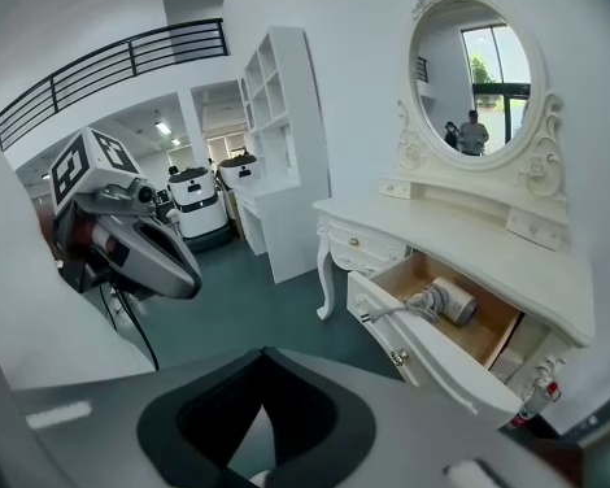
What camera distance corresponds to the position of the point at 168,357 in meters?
1.00

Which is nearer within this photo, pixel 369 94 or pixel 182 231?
pixel 369 94

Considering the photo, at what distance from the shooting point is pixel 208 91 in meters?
2.78

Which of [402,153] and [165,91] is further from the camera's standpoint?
[165,91]

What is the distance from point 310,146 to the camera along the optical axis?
1.38m

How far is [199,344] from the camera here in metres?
1.11

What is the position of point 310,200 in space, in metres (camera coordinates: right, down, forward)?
(0.049, -0.337, 1.529)

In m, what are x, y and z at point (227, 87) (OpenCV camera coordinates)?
(-1.234, -2.828, 2.839)

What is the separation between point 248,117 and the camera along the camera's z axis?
1.92 metres

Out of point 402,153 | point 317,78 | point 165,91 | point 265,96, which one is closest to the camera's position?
point 402,153

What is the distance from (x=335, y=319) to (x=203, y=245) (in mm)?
1967

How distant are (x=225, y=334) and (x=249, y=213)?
3.964ft

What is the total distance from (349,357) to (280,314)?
1.832 ft

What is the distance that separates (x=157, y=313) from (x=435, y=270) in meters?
1.97

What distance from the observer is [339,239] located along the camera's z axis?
824 millimetres

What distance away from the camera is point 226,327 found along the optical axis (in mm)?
1247

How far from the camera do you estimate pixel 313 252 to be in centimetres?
171.7
